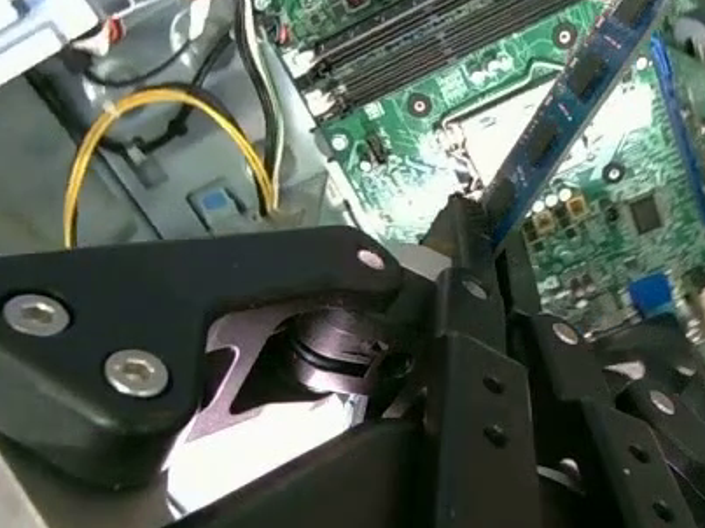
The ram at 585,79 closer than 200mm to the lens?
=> yep
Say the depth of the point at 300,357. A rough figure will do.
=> The depth is 114mm.
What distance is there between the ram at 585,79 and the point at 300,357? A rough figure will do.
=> Somewhere around 90mm.
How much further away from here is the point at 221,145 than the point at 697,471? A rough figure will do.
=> Roughly 260mm farther from the camera.
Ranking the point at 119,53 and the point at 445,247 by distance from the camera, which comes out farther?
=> Probably the point at 119,53.
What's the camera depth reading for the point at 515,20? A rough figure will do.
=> About 312mm from the camera.
